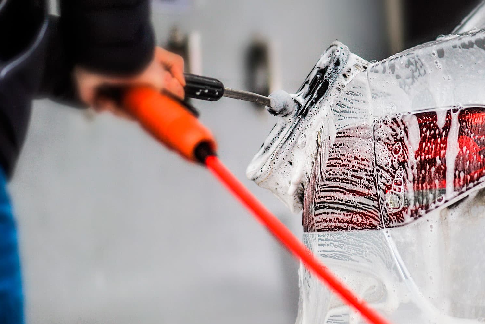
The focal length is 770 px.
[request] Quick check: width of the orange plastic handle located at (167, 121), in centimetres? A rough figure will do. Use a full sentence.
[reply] The span of the orange plastic handle located at (167, 121) from edge to edge is 5cm.
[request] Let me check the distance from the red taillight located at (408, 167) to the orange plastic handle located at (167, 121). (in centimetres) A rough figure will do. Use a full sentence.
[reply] A string stretched from the red taillight located at (408, 167) to the orange plastic handle located at (167, 121) would measure 51cm.
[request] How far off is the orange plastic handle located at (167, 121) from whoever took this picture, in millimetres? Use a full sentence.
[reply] Looking through the camera, the orange plastic handle located at (167, 121) is about 998mm away.
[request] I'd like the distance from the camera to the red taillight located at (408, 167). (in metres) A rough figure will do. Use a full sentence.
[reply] Relative to the camera, the red taillight located at (408, 167) sits at a depth of 1.34m.
